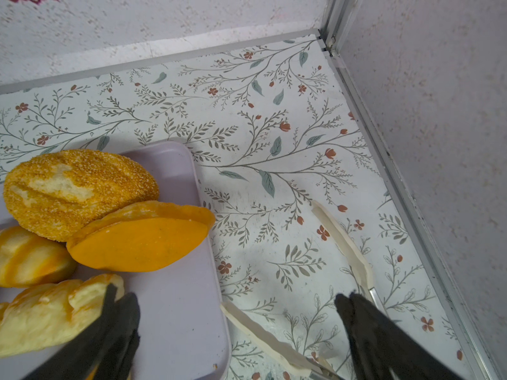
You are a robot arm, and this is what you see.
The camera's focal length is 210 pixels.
How far away is the round bun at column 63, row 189 from the hand's fingertips? Roughly is fine. Use a full sentence. Distance from the claw tips to the round bun is estimated at 23 cm.
